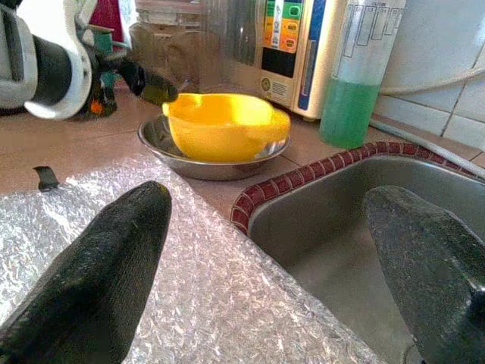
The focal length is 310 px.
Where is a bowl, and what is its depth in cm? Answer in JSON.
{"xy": [228, 128], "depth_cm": 26.9}
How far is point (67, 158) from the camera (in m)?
0.320
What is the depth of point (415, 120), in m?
0.480
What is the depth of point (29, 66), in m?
0.186
